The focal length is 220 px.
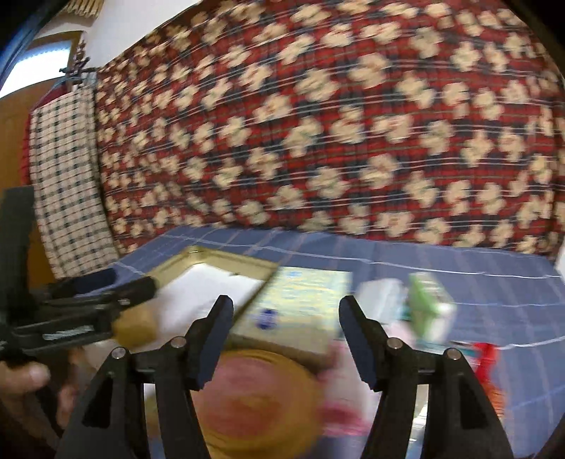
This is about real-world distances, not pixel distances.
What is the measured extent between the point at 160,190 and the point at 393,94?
737 mm

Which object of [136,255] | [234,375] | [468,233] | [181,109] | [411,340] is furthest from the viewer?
[136,255]

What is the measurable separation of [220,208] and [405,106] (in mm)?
509

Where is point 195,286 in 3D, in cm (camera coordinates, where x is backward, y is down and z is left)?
(-34.0, 7.2, 15.0)

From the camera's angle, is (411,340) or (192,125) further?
(192,125)

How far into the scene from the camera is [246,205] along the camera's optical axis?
0.53m

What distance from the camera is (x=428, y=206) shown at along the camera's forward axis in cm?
38.5

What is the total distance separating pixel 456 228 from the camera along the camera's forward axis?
37.4 cm

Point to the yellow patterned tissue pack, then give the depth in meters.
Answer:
(300, 300), 0.224 meters

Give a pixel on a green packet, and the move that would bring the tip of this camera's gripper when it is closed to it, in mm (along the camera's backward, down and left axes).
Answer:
[428,303], offset (-34, 19, -132)

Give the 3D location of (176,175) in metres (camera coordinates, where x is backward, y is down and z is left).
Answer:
(-0.556, -0.197, 0.318)

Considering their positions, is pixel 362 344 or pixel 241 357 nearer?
pixel 362 344

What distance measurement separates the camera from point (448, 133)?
0.966 ft

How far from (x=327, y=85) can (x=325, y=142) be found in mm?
120

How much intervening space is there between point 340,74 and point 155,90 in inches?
21.44

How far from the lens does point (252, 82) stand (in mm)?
369

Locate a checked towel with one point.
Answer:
[67,184]

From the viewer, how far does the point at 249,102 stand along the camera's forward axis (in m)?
0.39

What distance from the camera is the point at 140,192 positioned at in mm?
697

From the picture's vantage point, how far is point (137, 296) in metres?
0.13
